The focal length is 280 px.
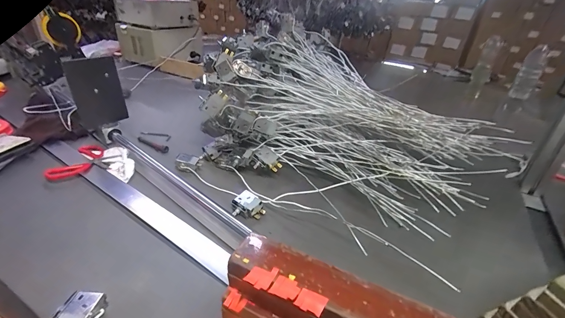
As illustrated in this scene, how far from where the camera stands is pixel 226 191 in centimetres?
54.7

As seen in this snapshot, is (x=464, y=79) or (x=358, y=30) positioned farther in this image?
(x=358, y=30)

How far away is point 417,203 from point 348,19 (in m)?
2.298

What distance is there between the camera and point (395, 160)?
56.5 cm

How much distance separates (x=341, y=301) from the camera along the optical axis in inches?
8.38

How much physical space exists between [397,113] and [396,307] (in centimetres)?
46.0

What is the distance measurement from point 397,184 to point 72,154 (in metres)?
0.715

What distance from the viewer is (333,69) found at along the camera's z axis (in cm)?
74.9

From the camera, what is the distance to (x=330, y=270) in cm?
23.5

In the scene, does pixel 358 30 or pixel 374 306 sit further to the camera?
pixel 358 30

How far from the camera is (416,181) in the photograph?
500 mm

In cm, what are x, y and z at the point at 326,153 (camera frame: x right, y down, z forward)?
(9.1, -1.1, 57.1)

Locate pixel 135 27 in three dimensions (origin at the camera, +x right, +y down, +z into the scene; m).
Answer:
(-0.671, -0.599, 1.265)

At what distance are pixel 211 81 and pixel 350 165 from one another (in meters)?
0.320

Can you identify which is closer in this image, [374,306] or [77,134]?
[374,306]

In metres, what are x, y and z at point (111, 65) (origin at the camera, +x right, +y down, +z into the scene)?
(-0.380, -0.207, 0.618)

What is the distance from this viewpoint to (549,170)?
1.928 ft

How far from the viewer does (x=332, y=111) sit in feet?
2.009

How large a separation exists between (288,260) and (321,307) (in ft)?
0.158

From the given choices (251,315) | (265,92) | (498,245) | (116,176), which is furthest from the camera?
(265,92)

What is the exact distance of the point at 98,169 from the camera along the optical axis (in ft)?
1.862

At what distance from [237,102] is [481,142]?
501 mm

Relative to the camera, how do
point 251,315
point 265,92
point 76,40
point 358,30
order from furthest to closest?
point 358,30 → point 76,40 → point 265,92 → point 251,315
